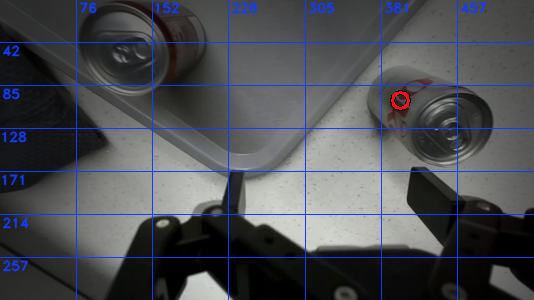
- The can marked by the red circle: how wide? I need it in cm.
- approx. 5.6 cm
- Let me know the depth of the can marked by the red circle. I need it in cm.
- approx. 22.7 cm
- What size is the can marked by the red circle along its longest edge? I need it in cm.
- approx. 10.8 cm
